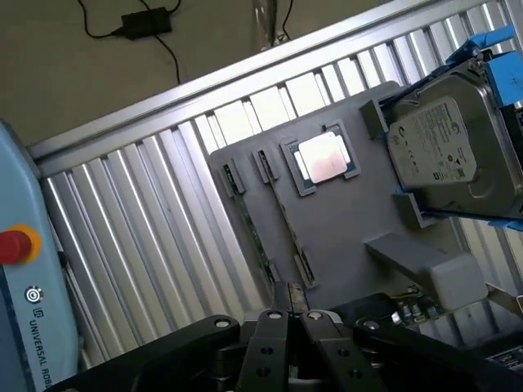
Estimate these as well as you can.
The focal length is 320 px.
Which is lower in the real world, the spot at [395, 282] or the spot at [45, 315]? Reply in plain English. It's the spot at [395, 282].
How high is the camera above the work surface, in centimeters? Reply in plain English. It's 33.2 cm up.
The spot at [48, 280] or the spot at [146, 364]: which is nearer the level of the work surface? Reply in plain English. The spot at [48, 280] is lower.
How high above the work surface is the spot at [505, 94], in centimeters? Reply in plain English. Its height is 15.6 cm.
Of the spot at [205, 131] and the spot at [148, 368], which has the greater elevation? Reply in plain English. The spot at [148, 368] is higher.
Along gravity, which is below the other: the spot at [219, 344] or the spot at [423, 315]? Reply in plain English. The spot at [423, 315] is lower.
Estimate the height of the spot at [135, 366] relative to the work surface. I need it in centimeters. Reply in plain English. Its height is 25.4 cm.
